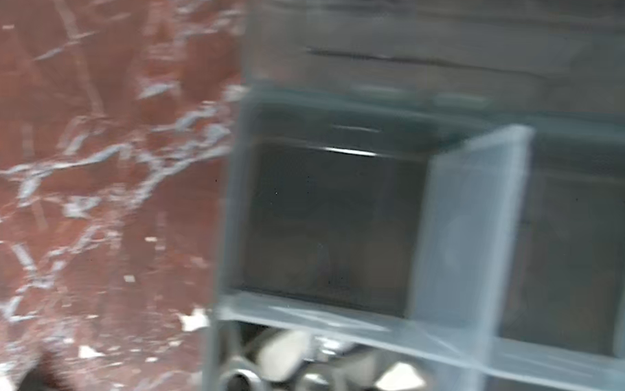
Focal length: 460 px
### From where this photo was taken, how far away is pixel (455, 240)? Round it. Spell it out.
Seven inches.

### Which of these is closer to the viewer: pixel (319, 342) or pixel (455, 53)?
Pixel (319, 342).

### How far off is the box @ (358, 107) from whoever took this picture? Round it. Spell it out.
Six inches.

